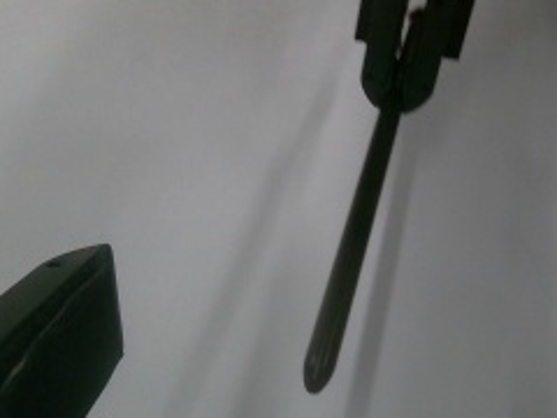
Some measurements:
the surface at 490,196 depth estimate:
212 millimeters
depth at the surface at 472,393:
173 millimeters
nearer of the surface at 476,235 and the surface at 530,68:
the surface at 476,235
